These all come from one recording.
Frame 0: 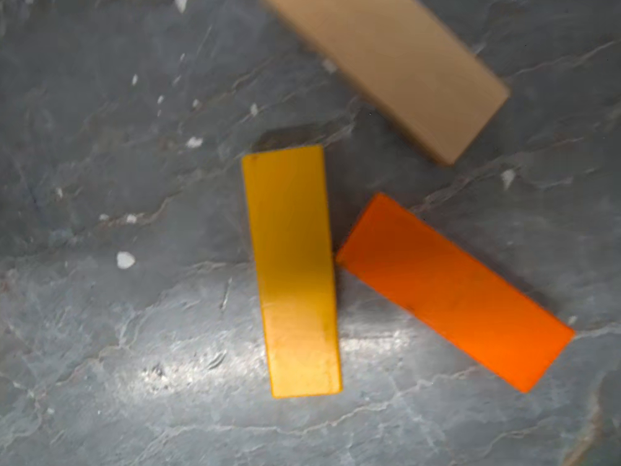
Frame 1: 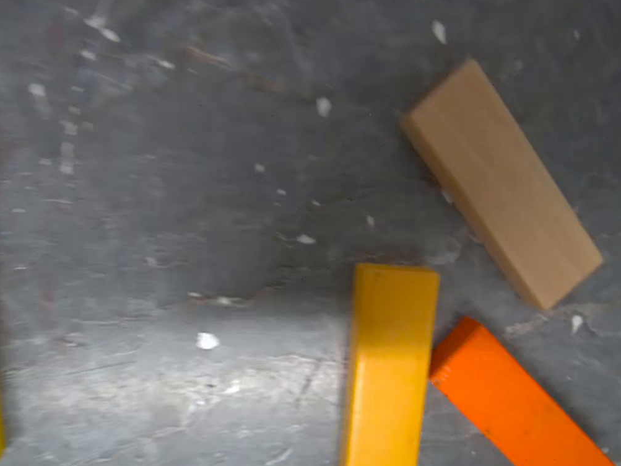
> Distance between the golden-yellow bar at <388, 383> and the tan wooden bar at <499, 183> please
8.2cm
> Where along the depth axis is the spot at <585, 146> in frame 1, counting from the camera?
17.6cm
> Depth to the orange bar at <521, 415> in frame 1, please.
16.9cm
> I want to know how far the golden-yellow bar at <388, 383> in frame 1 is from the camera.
16.1cm
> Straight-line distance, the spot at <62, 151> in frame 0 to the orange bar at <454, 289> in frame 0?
16.5cm
